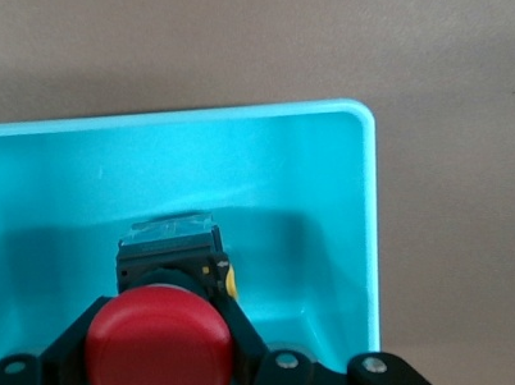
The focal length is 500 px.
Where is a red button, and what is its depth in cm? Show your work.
Position in the image: (158, 344)
Edge pixels: (86, 353), (230, 361)
Apparent span = √((230 − 86)² + (361 − 353)²) = 144 px
Physical span ≈ 3.6 cm
Depth = focal length × physical span / apparent span = 500 × 3.6 / 144 = 12.5 cm
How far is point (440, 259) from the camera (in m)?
0.210
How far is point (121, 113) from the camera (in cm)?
20.2
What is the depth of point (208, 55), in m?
0.199
